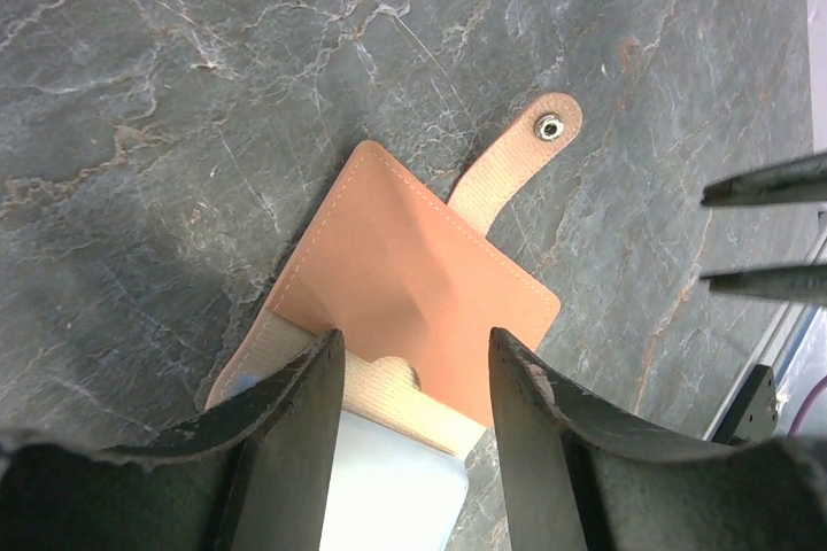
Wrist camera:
How far apart are the fingertips and the pale grey-white credit card at (391, 487)? (Unit: centimeters)
About 5.4 cm.

After going 4.2 cm forward, am I still short of the open brown leather wallet at (419, 276)? Write 1 for yes and 0 for no.
0

